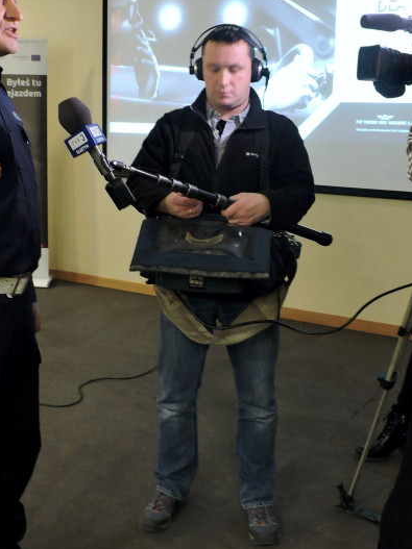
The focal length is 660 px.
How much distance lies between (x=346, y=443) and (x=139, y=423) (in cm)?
93

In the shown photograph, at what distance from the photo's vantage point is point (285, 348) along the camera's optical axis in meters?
4.17

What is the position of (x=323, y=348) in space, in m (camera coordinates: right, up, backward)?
(0.74, -0.46, -4.17)

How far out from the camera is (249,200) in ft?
6.16

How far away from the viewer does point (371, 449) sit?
2.75 meters

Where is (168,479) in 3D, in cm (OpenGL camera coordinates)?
(-12, -68, -225)

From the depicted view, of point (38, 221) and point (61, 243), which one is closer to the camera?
point (38, 221)

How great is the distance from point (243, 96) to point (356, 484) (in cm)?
148

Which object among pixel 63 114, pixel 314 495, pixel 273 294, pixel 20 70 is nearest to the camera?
pixel 63 114

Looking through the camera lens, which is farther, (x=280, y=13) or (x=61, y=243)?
(x=61, y=243)

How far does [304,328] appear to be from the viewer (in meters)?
4.67

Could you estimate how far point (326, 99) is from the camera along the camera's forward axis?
4.41m

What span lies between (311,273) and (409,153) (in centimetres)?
368

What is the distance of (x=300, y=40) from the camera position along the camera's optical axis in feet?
14.5

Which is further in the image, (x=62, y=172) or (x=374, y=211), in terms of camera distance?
(x=62, y=172)

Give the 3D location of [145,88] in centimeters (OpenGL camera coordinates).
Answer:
(-48, 149, -518)

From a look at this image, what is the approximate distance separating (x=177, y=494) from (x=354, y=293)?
268 cm

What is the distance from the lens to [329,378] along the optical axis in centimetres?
368

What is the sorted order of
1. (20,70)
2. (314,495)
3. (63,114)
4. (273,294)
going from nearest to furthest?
(63,114)
(273,294)
(314,495)
(20,70)

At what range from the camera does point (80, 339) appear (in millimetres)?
4253

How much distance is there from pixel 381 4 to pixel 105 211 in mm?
2759

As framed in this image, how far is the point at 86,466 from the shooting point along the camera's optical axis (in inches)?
105

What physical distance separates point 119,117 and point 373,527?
3.94 meters
